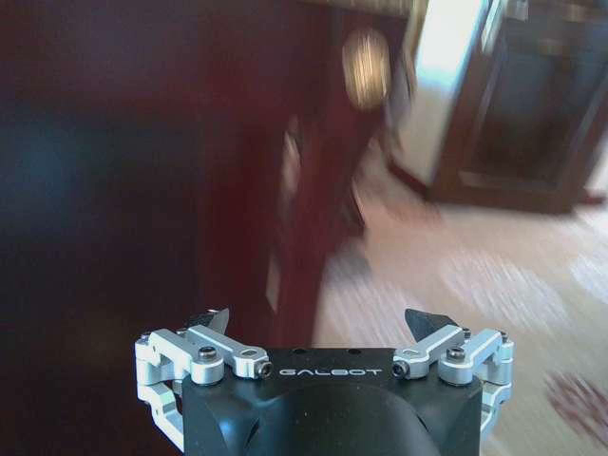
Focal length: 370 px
Looking at this photo, what's the depth of the spot at pixel <525, 217> (cm)? 204 cm
What's the depth of the spot at pixel <446, 234> in this frame (cm)? 169 cm
So how far away from us is the spot at pixel <489, 102> in this picture (cm)? 174 cm
